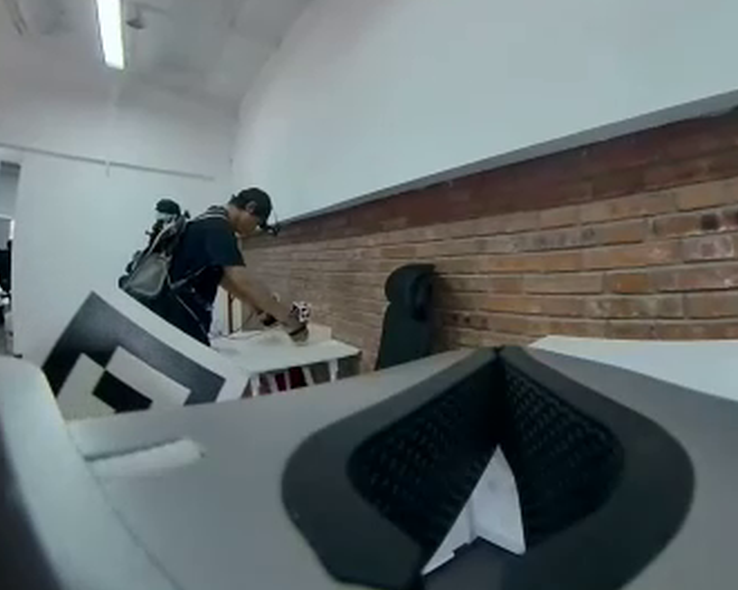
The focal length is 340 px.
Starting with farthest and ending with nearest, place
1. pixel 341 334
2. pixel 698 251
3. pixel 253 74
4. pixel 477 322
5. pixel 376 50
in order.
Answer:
pixel 253 74 → pixel 341 334 → pixel 376 50 → pixel 477 322 → pixel 698 251

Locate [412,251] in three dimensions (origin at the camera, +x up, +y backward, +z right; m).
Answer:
(0.165, -1.322, 0.163)

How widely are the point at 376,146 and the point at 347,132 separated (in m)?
0.296

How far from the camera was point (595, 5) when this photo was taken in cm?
42.8

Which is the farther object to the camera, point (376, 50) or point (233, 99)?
point (233, 99)

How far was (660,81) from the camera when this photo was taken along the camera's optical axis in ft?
1.201

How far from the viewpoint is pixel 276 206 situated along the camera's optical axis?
2.411 meters

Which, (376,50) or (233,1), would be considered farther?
(233,1)

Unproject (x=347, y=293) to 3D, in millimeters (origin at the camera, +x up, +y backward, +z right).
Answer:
(5, -1827, -107)

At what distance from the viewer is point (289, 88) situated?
2272 mm

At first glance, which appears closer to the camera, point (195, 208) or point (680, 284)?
point (680, 284)

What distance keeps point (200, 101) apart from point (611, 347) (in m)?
4.858

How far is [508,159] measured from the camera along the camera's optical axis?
0.766 m

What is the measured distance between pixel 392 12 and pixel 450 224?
3.138ft

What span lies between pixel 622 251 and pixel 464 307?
0.567m

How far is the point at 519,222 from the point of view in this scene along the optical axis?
86.7 cm

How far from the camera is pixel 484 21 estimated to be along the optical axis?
714 millimetres

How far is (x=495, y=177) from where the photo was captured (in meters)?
0.920

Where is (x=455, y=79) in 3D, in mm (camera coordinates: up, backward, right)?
(632, -842, 219)

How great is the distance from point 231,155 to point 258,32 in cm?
181.7

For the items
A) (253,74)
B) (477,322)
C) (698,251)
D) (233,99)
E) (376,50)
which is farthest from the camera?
(233,99)

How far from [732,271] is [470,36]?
946 millimetres

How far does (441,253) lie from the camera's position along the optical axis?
117.2cm
